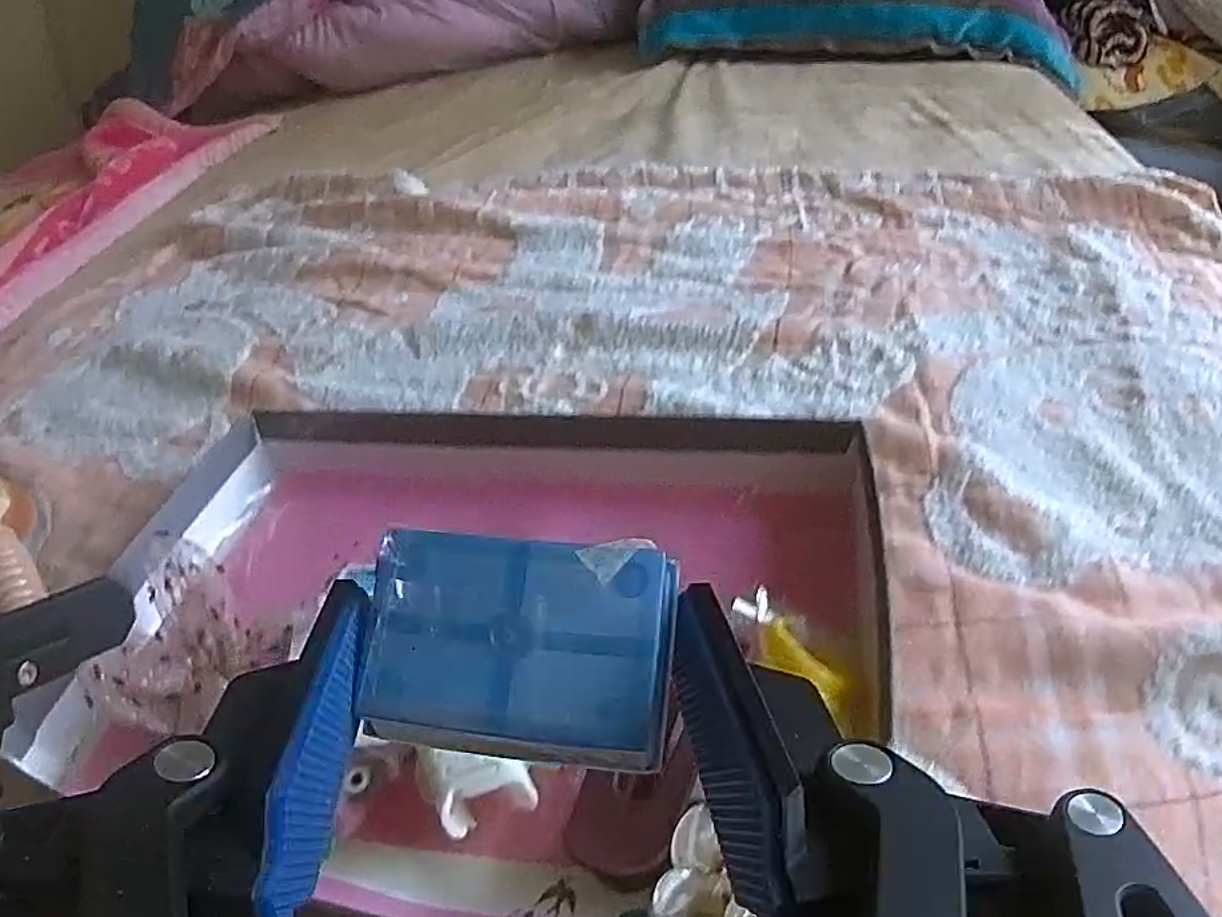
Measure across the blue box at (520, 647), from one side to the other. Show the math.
Actual size ≈ 3.0 cm
Opposite edges: (509, 755), (532, 541)
Size in the image = √((532 − 509)² + (755 − 541)²) = 215 px
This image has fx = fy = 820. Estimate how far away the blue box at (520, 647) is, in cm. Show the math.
Depth = focal length × actual size ÷ size in the image = 820 × 3.0 ÷ 215 = 11.4 cm
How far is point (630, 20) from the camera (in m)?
1.193
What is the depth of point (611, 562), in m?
0.110
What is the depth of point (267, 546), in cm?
37.3
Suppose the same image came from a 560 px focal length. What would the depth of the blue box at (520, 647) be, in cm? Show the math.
Depth = focal length × actual size ÷ size in the image = 560 × 3.0 ÷ 215 = 7.8 cm
